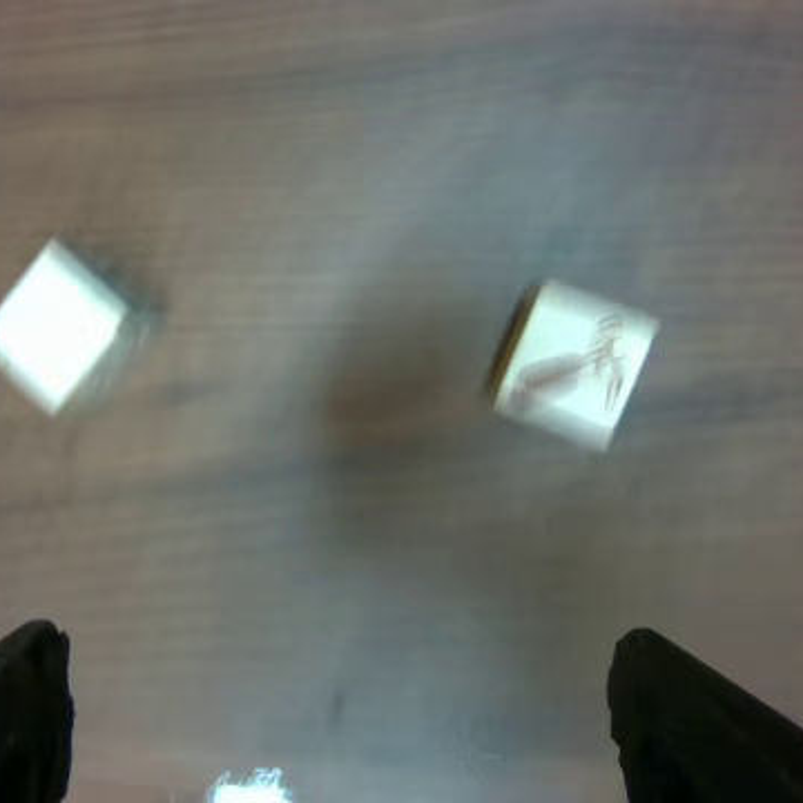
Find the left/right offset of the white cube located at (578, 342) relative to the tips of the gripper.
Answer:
That's 0.054 m right.
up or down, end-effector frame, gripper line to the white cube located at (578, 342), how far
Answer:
The white cube located at (578, 342) is 0.009 m up.
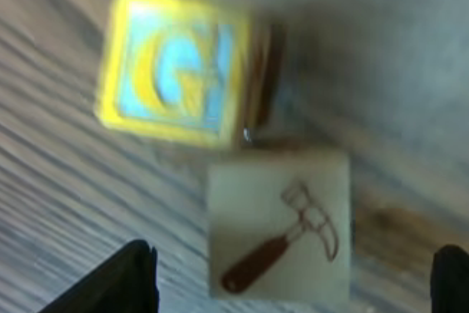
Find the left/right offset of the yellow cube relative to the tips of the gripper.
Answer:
That's 0.025 m left.
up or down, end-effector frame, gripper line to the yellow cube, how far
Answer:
The yellow cube is 0.041 m up.
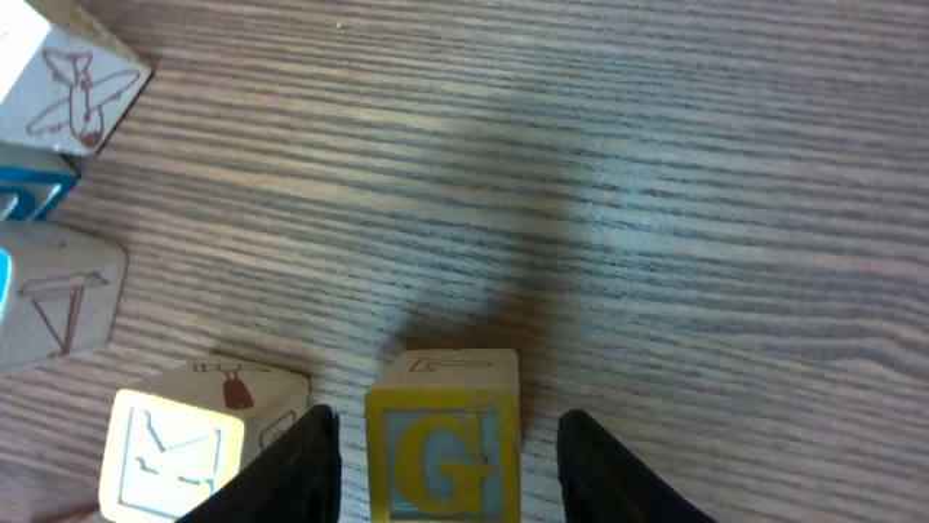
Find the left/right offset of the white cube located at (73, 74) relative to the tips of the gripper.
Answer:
That's 0.091 m left.
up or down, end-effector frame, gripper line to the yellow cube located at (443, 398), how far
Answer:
The yellow cube located at (443, 398) is 0.013 m up.
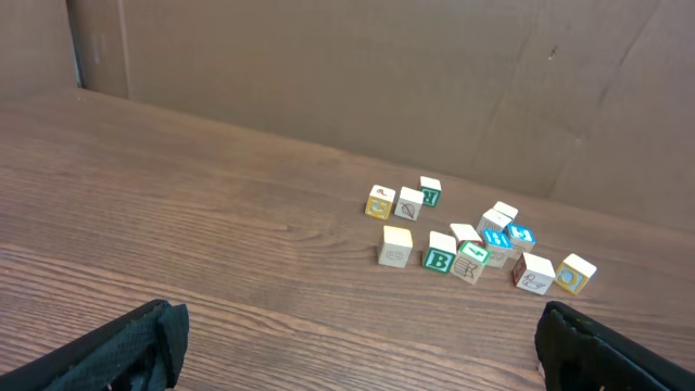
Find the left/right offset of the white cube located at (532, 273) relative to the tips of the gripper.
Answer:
That's 0.200 m right.
